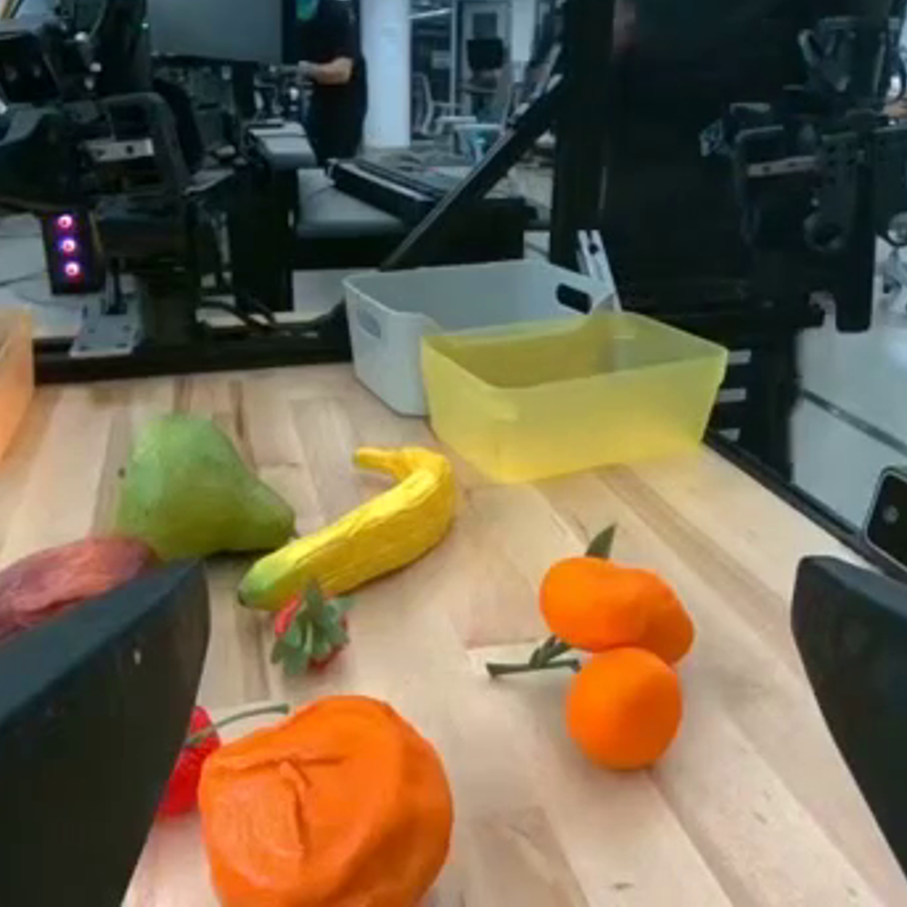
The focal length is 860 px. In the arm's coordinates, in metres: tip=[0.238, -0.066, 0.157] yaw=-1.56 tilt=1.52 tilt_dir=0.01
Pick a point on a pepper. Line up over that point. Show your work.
Pepper: at (331, 799)
Where the gripper would land: below the image
Error right in the image: about -0.037 m
Error up in the image: about 0.081 m
Image right, in the arm's axes = (cos(yaw), sin(yaw)) = (cos(-1.56), sin(-1.56)) = (0.011, -1.000)
Image up, in the arm's axes = (-sin(yaw), cos(yaw)) = (1.000, 0.011)
Move = error right * image right + error up * image up = -0.037 * (0.011, -1.000) + 0.081 * (1.000, 0.011) = (0.081, 0.038) m
Target = tip + move = (0.238, -0.066) + (0.081, 0.038) = (0.319, -0.028) m
Distance to move = sqrt(0.081^2 + 0.038^2) = 0.089 m
Lined up to begin with (within 0.02 m)? 0.089 >= 0.02, so no
